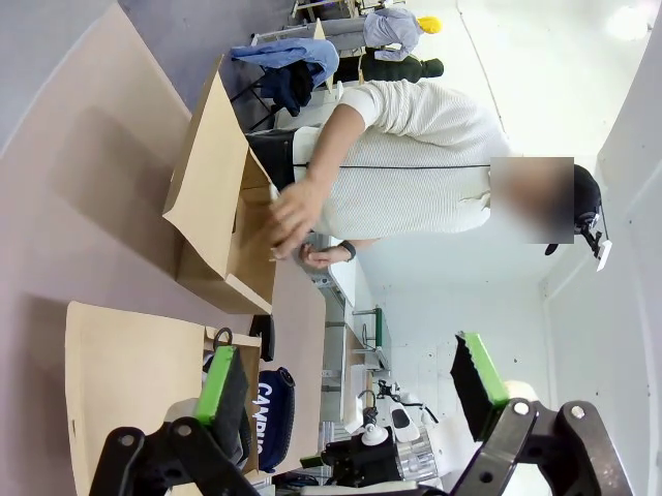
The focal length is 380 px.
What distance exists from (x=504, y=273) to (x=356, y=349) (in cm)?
212.7

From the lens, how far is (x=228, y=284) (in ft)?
1.729

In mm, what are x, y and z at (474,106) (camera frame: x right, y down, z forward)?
(342, -349, 804)

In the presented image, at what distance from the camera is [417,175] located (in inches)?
34.84

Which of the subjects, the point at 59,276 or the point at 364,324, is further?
the point at 364,324

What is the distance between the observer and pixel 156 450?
0.283ft

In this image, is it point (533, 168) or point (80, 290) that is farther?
point (533, 168)

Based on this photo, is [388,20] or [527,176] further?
[388,20]

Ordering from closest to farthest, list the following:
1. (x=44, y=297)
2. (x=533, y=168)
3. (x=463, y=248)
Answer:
(x=44, y=297)
(x=533, y=168)
(x=463, y=248)

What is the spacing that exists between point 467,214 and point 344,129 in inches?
15.71

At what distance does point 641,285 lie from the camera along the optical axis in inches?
76.40

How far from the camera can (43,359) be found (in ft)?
0.941

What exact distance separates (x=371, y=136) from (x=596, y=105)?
2.726m

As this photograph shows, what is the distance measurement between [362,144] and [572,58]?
2.911 metres

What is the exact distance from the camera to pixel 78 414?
0.254m

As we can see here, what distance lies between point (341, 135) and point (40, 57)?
0.604 m

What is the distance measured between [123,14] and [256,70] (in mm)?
2561

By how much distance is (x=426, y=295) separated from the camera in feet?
12.899

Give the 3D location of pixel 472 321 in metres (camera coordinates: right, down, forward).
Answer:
(1.465, 0.710, 3.665)

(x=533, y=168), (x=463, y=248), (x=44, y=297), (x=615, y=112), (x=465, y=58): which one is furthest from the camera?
(x=463, y=248)

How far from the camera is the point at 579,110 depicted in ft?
8.022

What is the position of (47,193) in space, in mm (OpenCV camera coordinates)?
(-293, -62, 306)

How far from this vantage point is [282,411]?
74.4 centimetres
